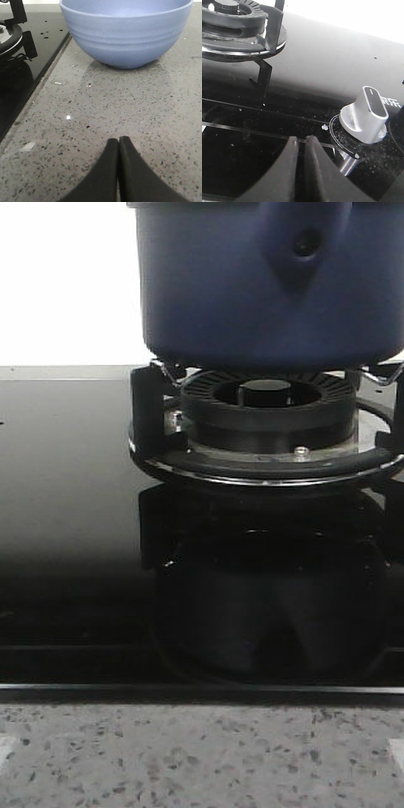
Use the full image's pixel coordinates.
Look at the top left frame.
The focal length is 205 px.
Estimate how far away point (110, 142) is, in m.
0.106
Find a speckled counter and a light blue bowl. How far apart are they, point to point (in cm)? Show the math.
Speckled counter: at (173, 105), depth ≈ 19.9 cm
Light blue bowl: at (124, 32), depth ≈ 19.0 cm
Gap across the image ≈ 8.3 cm
Depth gap = 19.9 − 19.0 = 0.9 cm
Distance = √(gap across the image² + depth gap²) = √(8.3² + 0.9²) = 8.3 cm
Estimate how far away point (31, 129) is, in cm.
17.6
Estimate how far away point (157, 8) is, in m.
0.302
